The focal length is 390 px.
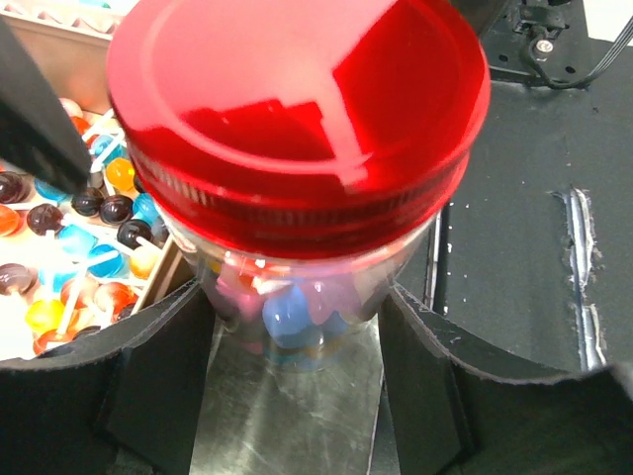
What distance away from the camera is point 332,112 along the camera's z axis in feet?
0.200

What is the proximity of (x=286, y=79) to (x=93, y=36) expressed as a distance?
0.141 metres

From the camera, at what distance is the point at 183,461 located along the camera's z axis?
0.109 meters

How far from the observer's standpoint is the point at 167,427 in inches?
3.78

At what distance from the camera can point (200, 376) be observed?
0.399 feet

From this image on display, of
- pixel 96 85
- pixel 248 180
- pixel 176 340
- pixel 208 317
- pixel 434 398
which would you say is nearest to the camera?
pixel 248 180

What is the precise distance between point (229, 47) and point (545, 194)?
0.617ft

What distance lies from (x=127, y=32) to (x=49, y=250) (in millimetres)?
140

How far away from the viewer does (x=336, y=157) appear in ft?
0.185

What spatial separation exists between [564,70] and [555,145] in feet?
0.189

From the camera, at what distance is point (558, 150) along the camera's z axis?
0.689 feet

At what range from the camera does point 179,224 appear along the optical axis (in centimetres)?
6.6

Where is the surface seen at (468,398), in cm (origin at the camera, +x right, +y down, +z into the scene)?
(2.5, 2.6, 6.3)

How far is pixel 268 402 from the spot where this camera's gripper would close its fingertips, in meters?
0.049

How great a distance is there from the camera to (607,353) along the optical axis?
164mm

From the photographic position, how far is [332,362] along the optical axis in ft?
0.504

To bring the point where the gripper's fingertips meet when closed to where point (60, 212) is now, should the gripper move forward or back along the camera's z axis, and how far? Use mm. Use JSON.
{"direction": "forward", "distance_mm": 26}

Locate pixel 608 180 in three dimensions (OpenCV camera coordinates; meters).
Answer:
(0.155, -0.031, 0.202)

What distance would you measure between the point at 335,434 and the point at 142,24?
0.145 metres

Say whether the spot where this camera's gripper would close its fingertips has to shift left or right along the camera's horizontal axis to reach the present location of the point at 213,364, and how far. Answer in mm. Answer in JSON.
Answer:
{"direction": "left", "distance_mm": 36}

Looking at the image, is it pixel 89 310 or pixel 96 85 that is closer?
pixel 89 310

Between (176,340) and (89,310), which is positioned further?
(89,310)

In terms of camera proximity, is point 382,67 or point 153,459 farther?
point 153,459

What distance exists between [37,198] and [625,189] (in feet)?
0.963

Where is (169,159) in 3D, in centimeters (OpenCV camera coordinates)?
(-2.1, -1.2, 5.5)

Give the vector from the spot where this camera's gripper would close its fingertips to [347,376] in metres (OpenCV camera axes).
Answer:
(0.019, 0.038, 0.009)

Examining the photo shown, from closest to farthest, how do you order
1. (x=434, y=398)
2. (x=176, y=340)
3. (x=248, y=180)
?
1. (x=248, y=180)
2. (x=434, y=398)
3. (x=176, y=340)
